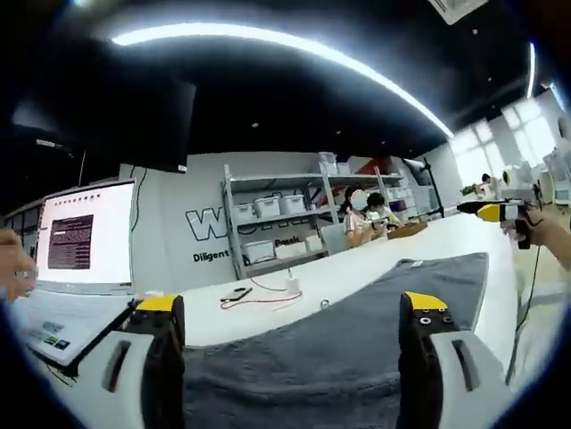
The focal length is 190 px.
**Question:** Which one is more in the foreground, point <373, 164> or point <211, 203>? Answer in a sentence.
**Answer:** Out of point <373, 164> and point <211, 203>, closest to the camera is point <211, 203>.

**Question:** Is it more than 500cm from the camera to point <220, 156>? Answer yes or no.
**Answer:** no

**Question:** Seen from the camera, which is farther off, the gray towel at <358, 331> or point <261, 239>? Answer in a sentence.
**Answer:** Between the gray towel at <358, 331> and point <261, 239>, the greater distance from the camera belongs to point <261, 239>.

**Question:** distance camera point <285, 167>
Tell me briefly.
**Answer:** Point <285, 167> appears at a camera distance of 338cm.

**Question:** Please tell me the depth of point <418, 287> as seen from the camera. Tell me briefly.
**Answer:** Point <418, 287> is at a depth of 33cm.

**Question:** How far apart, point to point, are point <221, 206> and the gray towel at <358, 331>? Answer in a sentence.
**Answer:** The Euclidean distance from point <221, 206> to the gray towel at <358, 331> measures 274cm.

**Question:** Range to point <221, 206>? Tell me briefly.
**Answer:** In this image, the depth of point <221, 206> is roughly 273cm.

